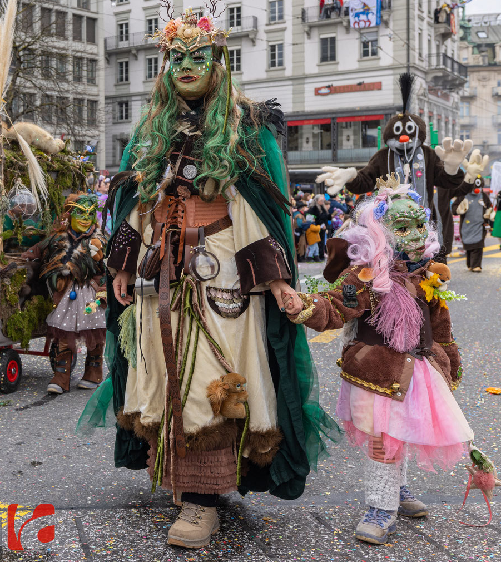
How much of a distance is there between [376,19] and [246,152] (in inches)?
1412

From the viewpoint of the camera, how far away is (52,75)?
20.8 meters

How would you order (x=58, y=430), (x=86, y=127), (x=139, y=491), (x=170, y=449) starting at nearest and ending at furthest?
(x=170, y=449)
(x=139, y=491)
(x=58, y=430)
(x=86, y=127)

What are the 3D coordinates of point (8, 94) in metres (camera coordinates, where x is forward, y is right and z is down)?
(16.68, -5.93, -4.56)

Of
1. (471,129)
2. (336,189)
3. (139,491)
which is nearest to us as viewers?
(139,491)

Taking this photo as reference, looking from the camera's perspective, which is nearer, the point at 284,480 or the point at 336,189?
the point at 284,480

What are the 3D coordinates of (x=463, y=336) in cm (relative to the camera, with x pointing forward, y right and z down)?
(732, 228, 60)

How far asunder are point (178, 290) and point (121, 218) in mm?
465

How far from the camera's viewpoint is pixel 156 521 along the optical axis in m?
2.99

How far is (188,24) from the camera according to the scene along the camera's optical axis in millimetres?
3048

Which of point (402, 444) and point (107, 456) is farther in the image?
point (107, 456)

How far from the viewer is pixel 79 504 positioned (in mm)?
3164

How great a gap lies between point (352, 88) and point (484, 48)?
46.3 metres

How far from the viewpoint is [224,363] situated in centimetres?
279

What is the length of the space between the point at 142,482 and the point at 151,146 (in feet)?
5.50

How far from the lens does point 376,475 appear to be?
2873 millimetres

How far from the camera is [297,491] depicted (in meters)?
2.91

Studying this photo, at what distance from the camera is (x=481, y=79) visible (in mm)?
75167

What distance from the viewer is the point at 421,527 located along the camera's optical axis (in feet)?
9.80

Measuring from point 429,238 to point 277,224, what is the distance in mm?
810

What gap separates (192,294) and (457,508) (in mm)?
1618

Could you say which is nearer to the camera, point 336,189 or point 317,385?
point 317,385

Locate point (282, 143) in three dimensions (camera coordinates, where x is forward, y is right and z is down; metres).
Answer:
(3.06, 0.14, -0.62)
